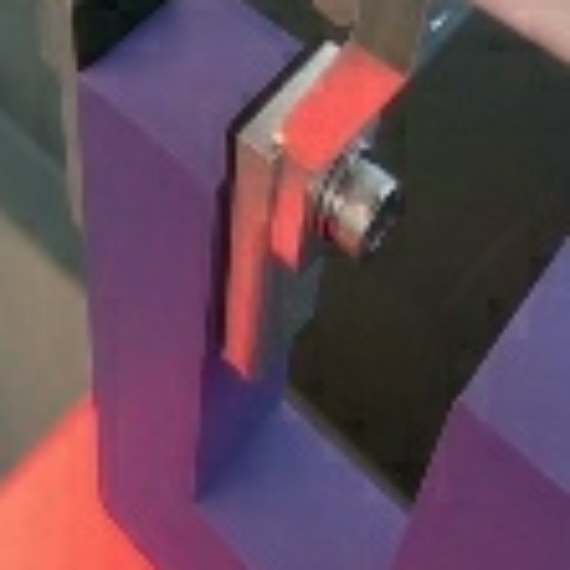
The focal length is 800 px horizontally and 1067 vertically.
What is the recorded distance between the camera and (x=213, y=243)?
0.418ft

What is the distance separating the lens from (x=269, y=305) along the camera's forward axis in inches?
5.30

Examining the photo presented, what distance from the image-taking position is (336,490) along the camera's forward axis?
0.18 metres

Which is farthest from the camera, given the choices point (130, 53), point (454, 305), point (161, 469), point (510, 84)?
point (454, 305)

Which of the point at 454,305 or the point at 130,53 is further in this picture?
the point at 454,305

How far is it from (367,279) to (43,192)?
0.594 feet

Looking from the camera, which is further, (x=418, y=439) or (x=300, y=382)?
(x=300, y=382)

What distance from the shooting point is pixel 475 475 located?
111 millimetres

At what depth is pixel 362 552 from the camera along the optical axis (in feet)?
0.56

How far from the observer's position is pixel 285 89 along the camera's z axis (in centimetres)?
12.3

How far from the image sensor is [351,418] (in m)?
0.34

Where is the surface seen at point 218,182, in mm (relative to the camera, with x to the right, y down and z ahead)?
(-10, -11, 121)

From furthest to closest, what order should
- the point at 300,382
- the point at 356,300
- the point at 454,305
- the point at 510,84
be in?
1. the point at 300,382
2. the point at 356,300
3. the point at 454,305
4. the point at 510,84

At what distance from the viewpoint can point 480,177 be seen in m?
0.29

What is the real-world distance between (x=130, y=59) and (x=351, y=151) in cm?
4.1

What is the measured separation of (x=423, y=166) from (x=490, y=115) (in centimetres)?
2.7

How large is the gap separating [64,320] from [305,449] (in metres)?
0.21

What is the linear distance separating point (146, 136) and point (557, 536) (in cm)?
7.2

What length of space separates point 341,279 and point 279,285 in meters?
0.20

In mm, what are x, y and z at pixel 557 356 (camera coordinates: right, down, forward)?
(35, 7, 113)

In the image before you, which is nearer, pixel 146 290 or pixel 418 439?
pixel 146 290

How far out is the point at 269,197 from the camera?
4.62 inches

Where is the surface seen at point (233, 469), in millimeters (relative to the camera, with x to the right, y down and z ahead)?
(-11, 30, 175)
